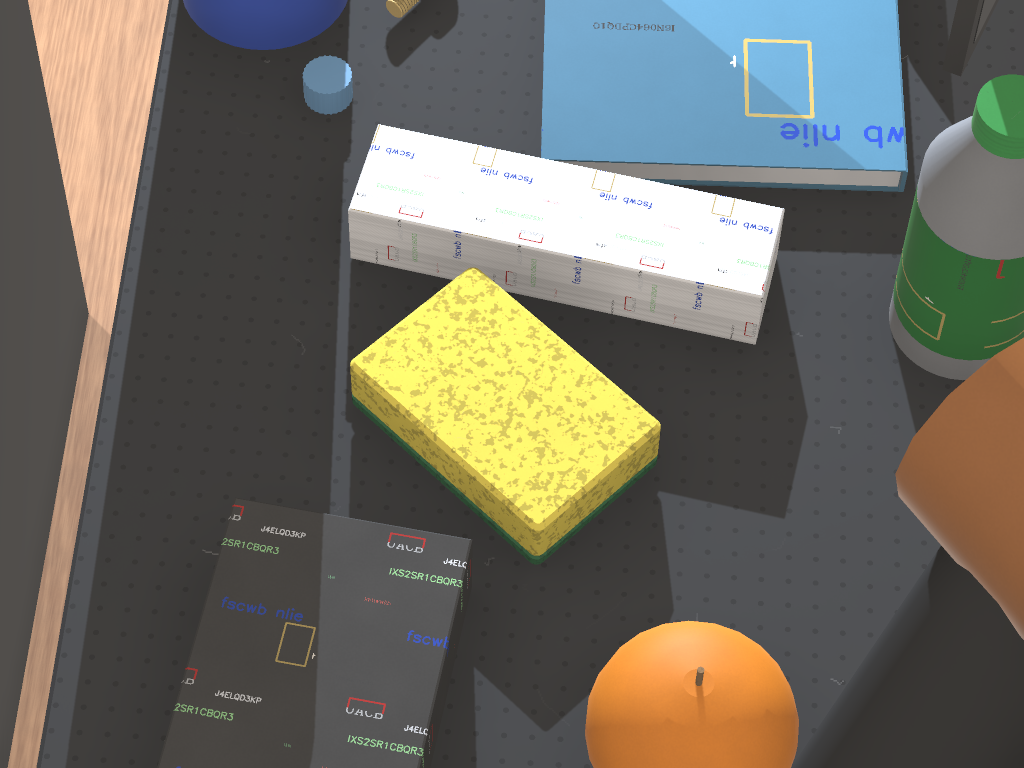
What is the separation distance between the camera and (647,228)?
1152 millimetres

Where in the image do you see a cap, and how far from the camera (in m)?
(327,85), 1.217 m

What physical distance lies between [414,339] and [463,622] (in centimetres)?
11.8

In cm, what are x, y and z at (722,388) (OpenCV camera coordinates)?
(8.6, 0.2, 115.3)

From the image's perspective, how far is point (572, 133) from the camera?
1.204 metres

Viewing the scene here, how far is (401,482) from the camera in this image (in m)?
1.126

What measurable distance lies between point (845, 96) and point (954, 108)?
2.06 inches

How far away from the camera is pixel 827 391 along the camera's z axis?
1153 mm

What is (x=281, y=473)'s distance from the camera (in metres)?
1.127

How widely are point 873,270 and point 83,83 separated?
4.106ft

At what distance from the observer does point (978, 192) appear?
106.8 centimetres

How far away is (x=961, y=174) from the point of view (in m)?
1.070

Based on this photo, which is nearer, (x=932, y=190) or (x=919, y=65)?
(x=932, y=190)

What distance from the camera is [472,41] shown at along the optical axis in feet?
4.100

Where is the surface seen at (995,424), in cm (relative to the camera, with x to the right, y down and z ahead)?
(12.0, 1.0, 70.0)

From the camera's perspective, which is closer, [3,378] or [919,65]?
[919,65]

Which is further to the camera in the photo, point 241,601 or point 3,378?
point 3,378

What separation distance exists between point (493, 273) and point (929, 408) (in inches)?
7.36
